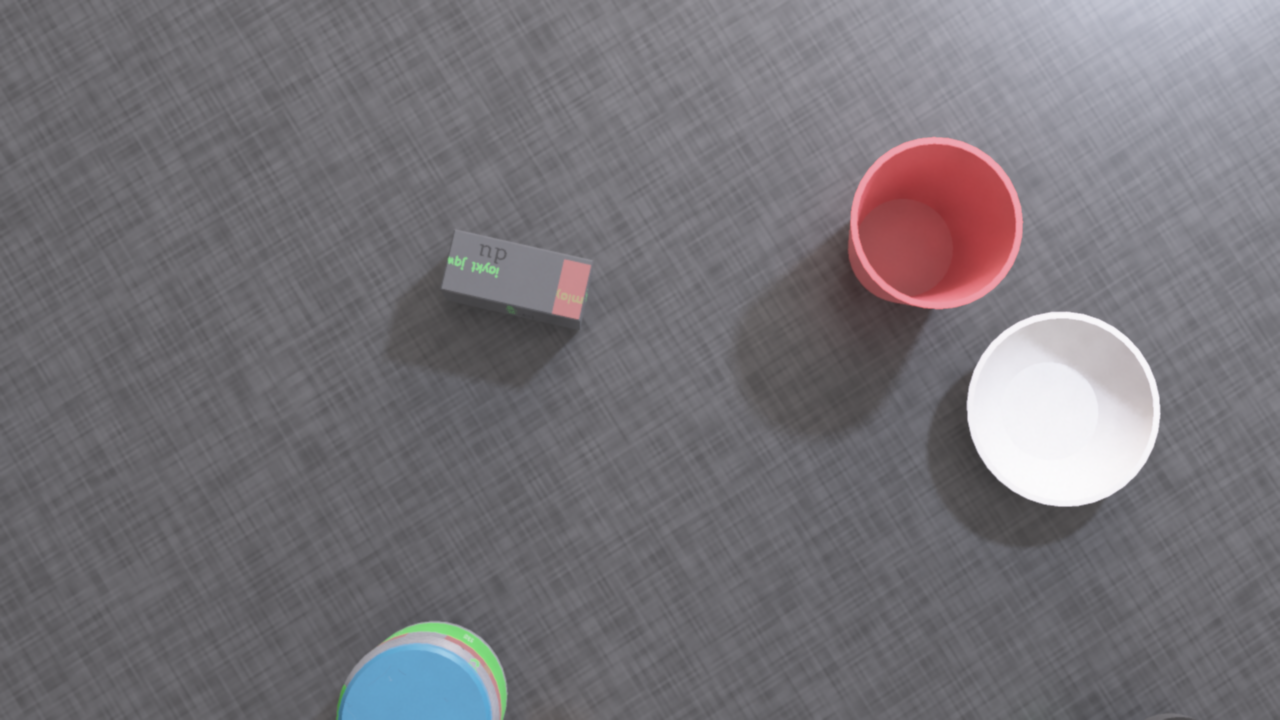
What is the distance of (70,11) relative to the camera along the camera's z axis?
2.996ft

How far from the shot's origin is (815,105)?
0.924 m

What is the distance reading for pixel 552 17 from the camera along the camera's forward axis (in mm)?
923

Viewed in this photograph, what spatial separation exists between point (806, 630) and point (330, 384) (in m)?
0.286

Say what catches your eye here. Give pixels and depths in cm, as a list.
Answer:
- cup (934, 224): 91.7 cm

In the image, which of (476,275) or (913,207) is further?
(913,207)

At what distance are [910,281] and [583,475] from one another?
0.672 ft

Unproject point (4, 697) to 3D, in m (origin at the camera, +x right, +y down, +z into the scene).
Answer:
(-0.332, 0.176, 0.884)

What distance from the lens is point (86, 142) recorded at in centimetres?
90.8

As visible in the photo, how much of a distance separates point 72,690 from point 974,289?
0.509 meters

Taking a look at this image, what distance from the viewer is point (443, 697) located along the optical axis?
2.558 feet

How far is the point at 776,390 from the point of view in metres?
0.911

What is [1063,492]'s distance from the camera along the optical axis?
890mm

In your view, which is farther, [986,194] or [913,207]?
[913,207]

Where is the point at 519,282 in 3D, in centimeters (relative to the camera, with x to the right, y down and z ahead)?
(-6.1, -3.9, 86.2)

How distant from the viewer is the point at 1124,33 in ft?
3.063

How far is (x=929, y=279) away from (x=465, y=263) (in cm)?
25.1
